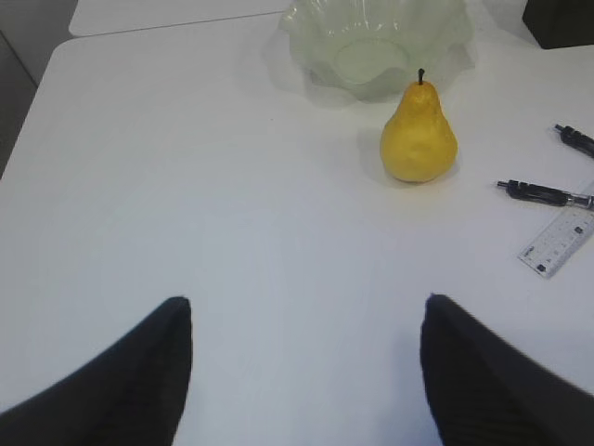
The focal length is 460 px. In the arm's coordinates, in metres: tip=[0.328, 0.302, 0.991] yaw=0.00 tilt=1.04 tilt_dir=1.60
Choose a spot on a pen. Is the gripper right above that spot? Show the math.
Pen: at (521, 190)
Where the gripper would land: below the image
Error right in the image ≈ 0.189 m
Error up in the image ≈ 0.225 m
Image right, in the arm's axes = (cos(yaw), sin(yaw)) = (cos(0.00), sin(0.00)) = (1.000, 0.000)
Image up, in the arm's axes = (-sin(yaw), cos(yaw)) = (0.000, 1.000)
Move = error right × image right + error up × image up = 0.189 × (1.000, 0.000) + 0.225 × (0.000, 1.000) = (0.189, 0.225) m
Goal = tip + move = (0.328, 0.302) + (0.189, 0.225) = (0.517, 0.527) m
Distance to move = √(0.189² + 0.225²) = 0.294 m
Lined up (within 0.02 m)? 0.294 ≥ 0.02, so no
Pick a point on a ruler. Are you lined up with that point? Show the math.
Ruler: at (570, 229)
Where the gripper would land: below the image
Error right in the image ≈ 0.221 m
Error up in the image ≈ 0.184 m
Image right, in the arm's axes = (cos(yaw), sin(yaw)) = (cos(0.00), sin(0.00)) = (1.000, 0.000)
Image up, in the arm's axes = (-sin(yaw), cos(yaw)) = (0.000, 1.000)
Move = error right × image right + error up × image up = 0.221 × (1.000, 0.000) + 0.184 × (0.000, 1.000) = (0.221, 0.184) m
Goal = tip + move = (0.328, 0.302) + (0.221, 0.184) = (0.549, 0.486) m
Distance to move = √(0.221² + 0.184²) = 0.288 m
Lined up (within 0.02 m)? 0.288 ≥ 0.02, so no
